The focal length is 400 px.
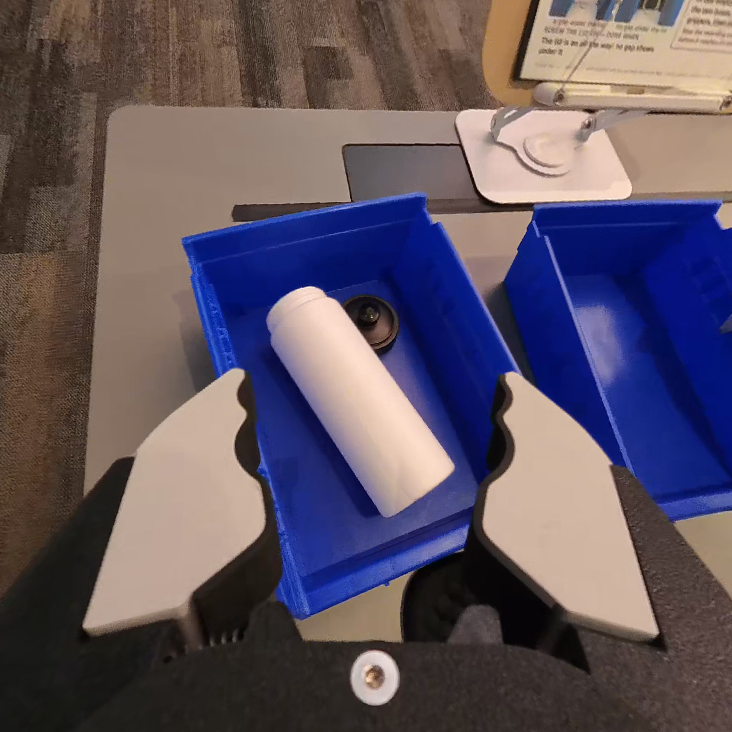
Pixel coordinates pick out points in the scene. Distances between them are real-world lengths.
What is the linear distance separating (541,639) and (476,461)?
0.332 m

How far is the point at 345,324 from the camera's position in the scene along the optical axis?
0.353 meters

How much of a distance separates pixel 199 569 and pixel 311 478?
0.991 ft

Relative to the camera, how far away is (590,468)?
0.276 feet

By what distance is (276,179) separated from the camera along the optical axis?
502 mm

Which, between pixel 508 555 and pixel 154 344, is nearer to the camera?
pixel 508 555

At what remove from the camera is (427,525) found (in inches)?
13.80

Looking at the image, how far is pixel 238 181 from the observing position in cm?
49.4

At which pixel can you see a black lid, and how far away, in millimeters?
[374,326], 408 millimeters

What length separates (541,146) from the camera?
560 millimetres

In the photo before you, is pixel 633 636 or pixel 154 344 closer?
pixel 633 636

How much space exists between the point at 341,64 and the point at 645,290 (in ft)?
5.899

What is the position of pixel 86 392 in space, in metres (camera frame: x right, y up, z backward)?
(-0.744, -0.078, -1.100)

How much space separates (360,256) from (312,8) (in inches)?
83.70

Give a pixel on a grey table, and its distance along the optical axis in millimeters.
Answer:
(149, 227), 454 millimeters

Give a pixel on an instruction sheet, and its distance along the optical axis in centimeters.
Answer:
[652, 4], 36.8 centimeters

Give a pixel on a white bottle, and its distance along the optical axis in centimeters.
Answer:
(356, 403), 31.9 centimeters

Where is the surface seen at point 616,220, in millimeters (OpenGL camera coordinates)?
(258, 147, -416)

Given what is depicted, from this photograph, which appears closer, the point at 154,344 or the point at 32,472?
the point at 154,344

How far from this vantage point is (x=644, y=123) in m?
0.626

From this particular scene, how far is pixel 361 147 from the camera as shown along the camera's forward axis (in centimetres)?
54.0
